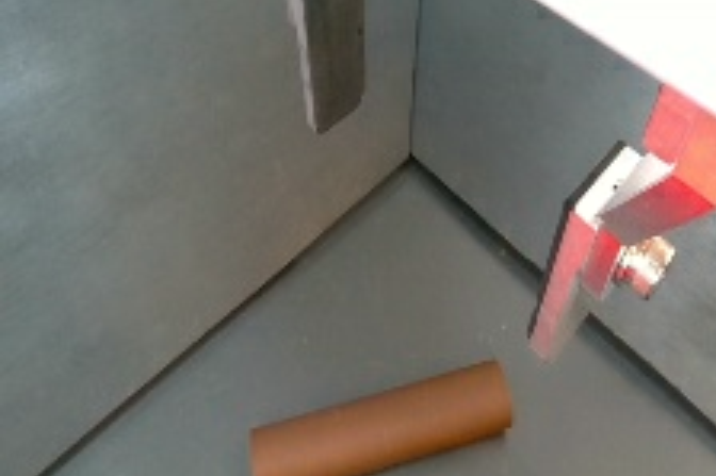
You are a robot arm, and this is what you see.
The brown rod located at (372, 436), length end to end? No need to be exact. Taking its longest dimension, the brown rod located at (372, 436) measures about 0.15m.
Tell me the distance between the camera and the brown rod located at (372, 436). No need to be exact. Measured from the camera, the brown rod located at (372, 436) is 0.28m away.
